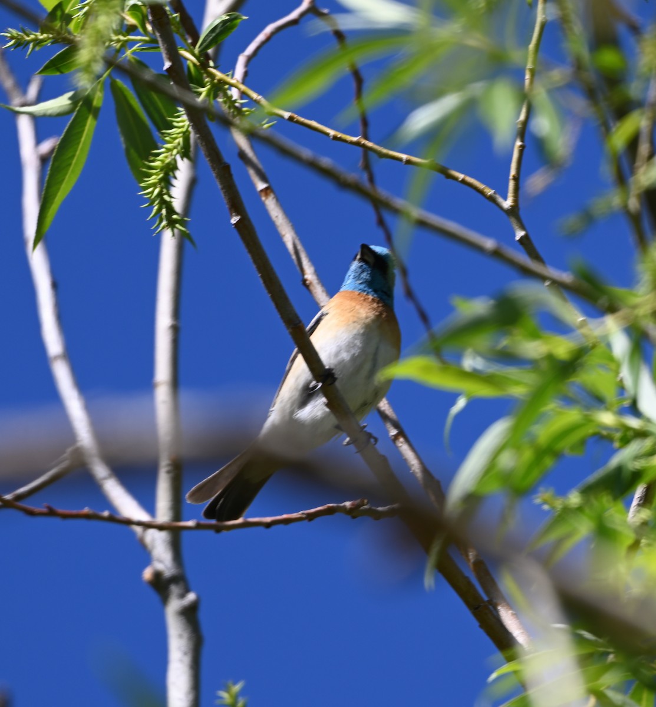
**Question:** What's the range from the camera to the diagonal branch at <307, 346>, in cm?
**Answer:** 60.4

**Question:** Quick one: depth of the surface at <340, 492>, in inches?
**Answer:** 14.2

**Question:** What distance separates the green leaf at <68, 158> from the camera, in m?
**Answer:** 0.638

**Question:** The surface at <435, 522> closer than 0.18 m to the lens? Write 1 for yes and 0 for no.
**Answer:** 0

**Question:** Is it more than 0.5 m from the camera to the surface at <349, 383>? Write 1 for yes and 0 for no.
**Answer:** 1

